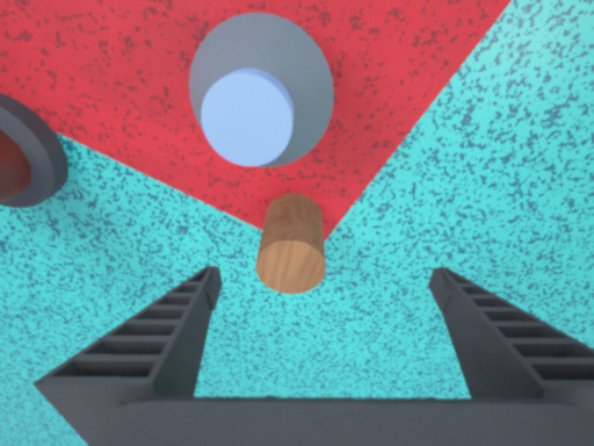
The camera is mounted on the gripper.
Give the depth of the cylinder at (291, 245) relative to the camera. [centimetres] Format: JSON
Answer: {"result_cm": 20.3}
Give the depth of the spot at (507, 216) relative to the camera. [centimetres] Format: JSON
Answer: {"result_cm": 26.6}
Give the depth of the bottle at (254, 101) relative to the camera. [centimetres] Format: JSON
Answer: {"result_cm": 9.7}
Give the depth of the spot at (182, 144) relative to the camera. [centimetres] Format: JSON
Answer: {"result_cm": 23.9}
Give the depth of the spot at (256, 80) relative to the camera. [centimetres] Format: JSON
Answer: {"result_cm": 9.3}
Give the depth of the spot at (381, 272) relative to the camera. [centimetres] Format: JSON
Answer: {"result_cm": 30.4}
